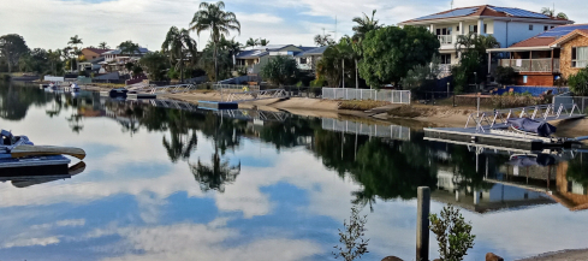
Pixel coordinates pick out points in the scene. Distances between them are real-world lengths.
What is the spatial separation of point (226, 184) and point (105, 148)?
60.8 ft

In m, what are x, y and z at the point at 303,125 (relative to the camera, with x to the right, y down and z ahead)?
(0.91, -0.42, 67.55)

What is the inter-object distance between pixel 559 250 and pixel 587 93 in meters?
41.3

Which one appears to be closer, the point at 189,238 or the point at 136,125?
the point at 189,238

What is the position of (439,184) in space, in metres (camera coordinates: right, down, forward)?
(6.43, 2.39, 32.57)

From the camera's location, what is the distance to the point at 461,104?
6674cm

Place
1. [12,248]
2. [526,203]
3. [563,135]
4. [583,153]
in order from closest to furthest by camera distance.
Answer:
[12,248], [526,203], [583,153], [563,135]

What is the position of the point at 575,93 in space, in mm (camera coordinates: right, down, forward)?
(22327, -3021, 57442)

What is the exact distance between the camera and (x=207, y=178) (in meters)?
35.3

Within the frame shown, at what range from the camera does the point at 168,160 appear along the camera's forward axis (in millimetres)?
42942

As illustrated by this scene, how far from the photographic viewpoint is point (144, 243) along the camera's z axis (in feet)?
70.9

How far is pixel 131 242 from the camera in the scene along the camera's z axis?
2181 cm

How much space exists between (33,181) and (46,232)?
11985 mm

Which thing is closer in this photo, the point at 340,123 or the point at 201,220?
the point at 201,220

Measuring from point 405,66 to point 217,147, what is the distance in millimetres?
30146

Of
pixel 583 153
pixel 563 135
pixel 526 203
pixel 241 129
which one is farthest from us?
pixel 241 129

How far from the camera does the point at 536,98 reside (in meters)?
59.6

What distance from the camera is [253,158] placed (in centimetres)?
4376

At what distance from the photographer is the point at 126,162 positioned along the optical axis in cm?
4142

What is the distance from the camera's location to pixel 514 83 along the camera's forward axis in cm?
7048

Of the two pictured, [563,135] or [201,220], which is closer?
[201,220]

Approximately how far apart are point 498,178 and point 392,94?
4287 cm

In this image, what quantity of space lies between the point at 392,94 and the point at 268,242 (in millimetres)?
56683
